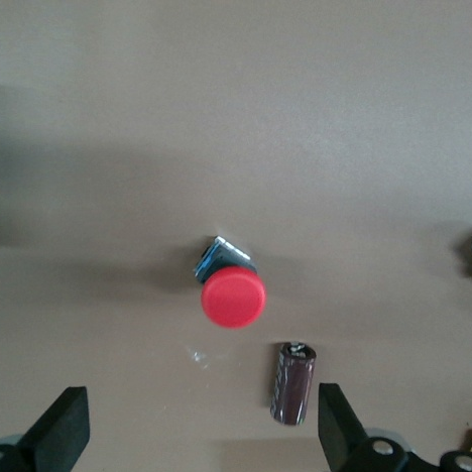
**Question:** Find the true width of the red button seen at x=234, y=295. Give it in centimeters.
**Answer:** Approximately 3.7 cm.

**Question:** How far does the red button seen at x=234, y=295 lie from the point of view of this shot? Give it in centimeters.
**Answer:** Somewhere near 22.7 cm.

